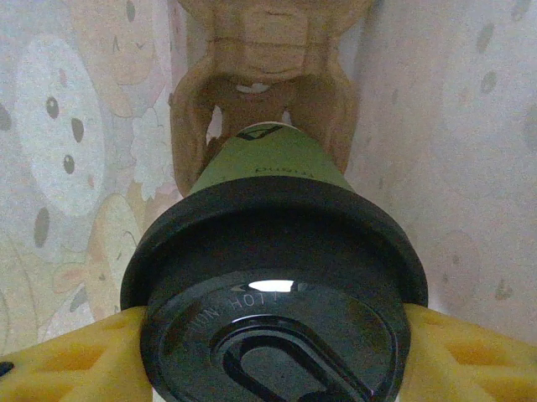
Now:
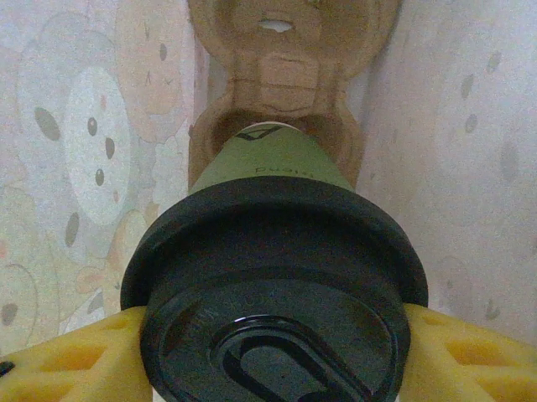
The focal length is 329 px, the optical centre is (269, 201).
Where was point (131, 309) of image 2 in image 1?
on the gripper
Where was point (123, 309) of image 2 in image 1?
on the gripper
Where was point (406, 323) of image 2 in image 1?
on the gripper
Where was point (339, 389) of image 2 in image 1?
on the gripper
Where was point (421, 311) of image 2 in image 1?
on the gripper
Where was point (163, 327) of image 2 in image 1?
on the gripper
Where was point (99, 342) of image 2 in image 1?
on the gripper
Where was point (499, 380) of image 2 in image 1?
on the gripper
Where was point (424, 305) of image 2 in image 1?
on the gripper
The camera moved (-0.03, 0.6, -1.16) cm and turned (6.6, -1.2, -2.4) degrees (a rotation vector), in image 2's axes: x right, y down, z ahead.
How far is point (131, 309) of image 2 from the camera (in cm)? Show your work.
Match in image 1: it moves with the camera, so can't triangulate
Depth ≈ 8.9 cm
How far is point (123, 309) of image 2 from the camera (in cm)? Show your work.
Match in image 1: it moves with the camera, so can't triangulate
Depth ≈ 9.0 cm
